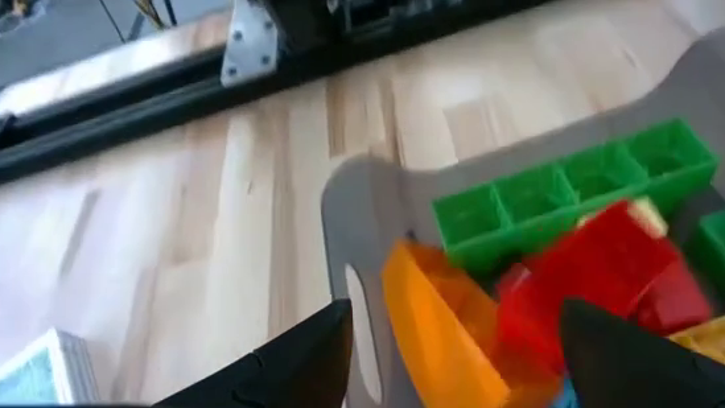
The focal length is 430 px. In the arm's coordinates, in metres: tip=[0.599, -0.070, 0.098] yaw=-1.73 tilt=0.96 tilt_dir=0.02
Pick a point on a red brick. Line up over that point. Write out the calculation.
Red brick: pixel (608, 268)
Going straight down, the gripper lands at: (482, 368)
Gap right in the picture ≈ 0.048 m
Gap up in the picture ≈ 0.031 m
Picture right, in the arm's axes = (cos(yaw), sin(yaw)) = (cos(-1.73), sin(-1.73)) = (-0.159, -0.987)
Picture up, in the arm's axes = (-sin(yaw), cos(yaw)) = (0.987, -0.159)
Move = gap right × picture right + gap up × picture up = 0.048 × (-0.159, -0.987) + 0.031 × (0.987, -0.159) = (0.023, -0.052) m
Target = tip + move = (0.599, -0.070) + (0.023, -0.052) = (0.622, -0.122) m
Distance to move = √(0.023² + (-0.052)²) = 0.057 m
Already lined up (within 0.02 m)? 0.057 ≥ 0.02, so no
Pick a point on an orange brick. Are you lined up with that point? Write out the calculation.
Orange brick: pixel (448, 349)
Going straight down, the gripper lands at: (482, 368)
Gap right in the picture ≈ -0.013 m
Gap up in the picture ≈ 0.010 m
Picture right, in the arm's axes = (cos(yaw), sin(yaw)) = (cos(-1.73), sin(-1.73)) = (-0.159, -0.987)
Picture up, in the arm's axes = (-sin(yaw), cos(yaw)) = (0.987, -0.159)
Move = gap right × picture right + gap up × picture up = -0.013 × (-0.159, -0.987) + 0.010 × (0.987, -0.159) = (0.012, 0.011) m
Target = tip + move = (0.599, -0.070) + (0.012, 0.011) = (0.611, -0.059) m
Distance to move = √(0.012² + 0.011²) = 0.016 m
Lined up (within 0.02 m)? 0.016 < 0.02, so yes
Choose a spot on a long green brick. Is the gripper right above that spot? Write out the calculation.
Long green brick: pixel (573, 190)
Going straight down, the gripper lands at: (482, 368)
Gap right in the picture ≈ 0.047 m
Gap up in the picture ≈ 0.081 m
Picture right, in the arm's axes = (cos(yaw), sin(yaw)) = (cos(-1.73), sin(-1.73)) = (-0.159, -0.987)
Picture up, in the arm's axes = (-sin(yaw), cos(yaw)) = (0.987, -0.159)
Move = gap right × picture right + gap up × picture up = 0.047 × (-0.159, -0.987) + 0.081 × (0.987, -0.159) = (0.072, -0.059) m
Target = tip + move = (0.599, -0.070) + (0.072, -0.059) = (0.671, -0.129) m
Distance to move = √(0.072² + (-0.059)²) = 0.093 m
Lined up (within 0.02 m)? 0.093 ≥ 0.02, so no
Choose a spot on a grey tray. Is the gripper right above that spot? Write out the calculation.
Grey tray: pixel (340, 209)
Going straight down, the gripper lands at: (482, 368)
Gap right in the picture ≈ -0.051 m
Gap up in the picture ≈ 0.064 m
Picture right, in the arm's axes = (cos(yaw), sin(yaw)) = (cos(-1.73), sin(-1.73)) = (-0.159, -0.987)
Picture up, in the arm's axes = (-sin(yaw), cos(yaw)) = (0.987, -0.159)
Move = gap right × picture right + gap up × picture up = -0.051 × (-0.159, -0.987) + 0.064 × (0.987, -0.159) = (0.071, 0.040) m
Target = tip + move = (0.599, -0.070) + (0.071, 0.040) = (0.670, -0.030) m
Distance to move = √(0.071² + 0.040²) = 0.081 m
Lined up (within 0.02 m)? 0.081 ≥ 0.02, so no
